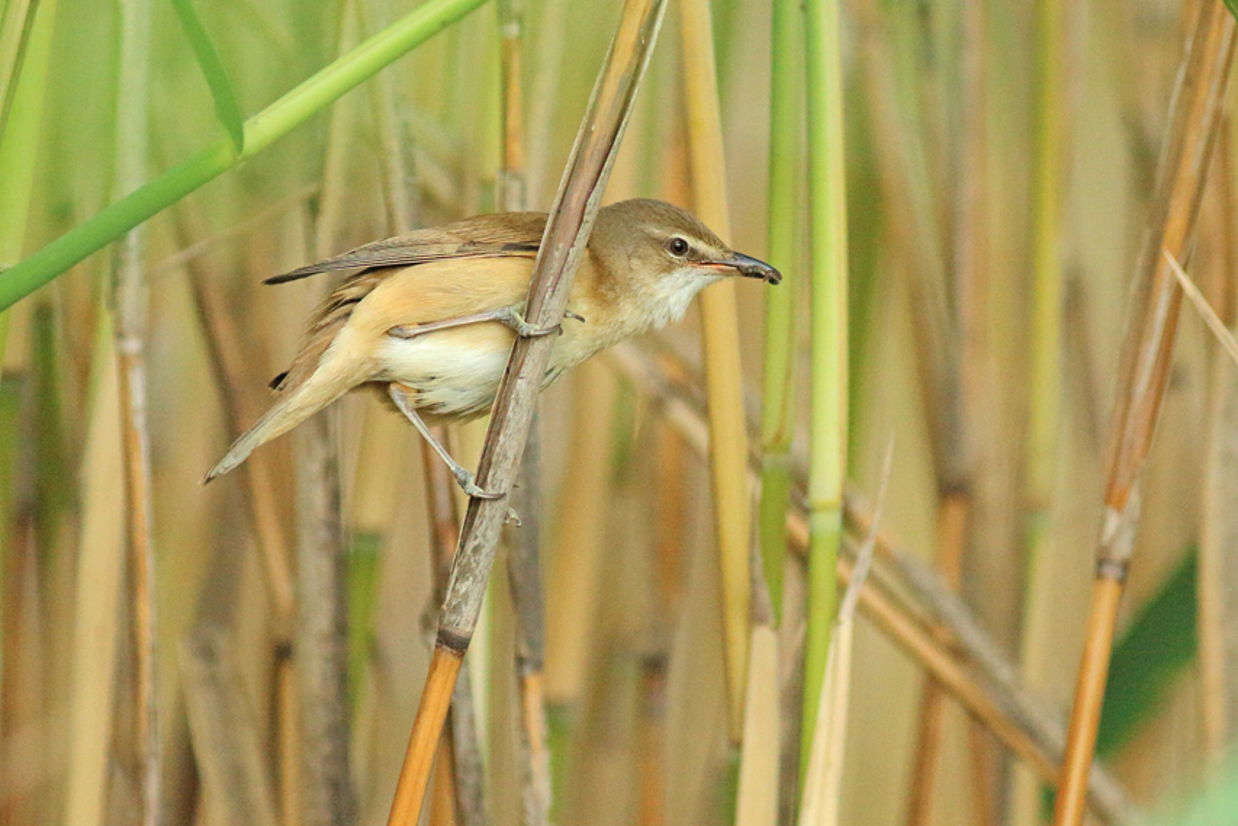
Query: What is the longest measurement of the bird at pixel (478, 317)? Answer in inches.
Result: 6.9 in
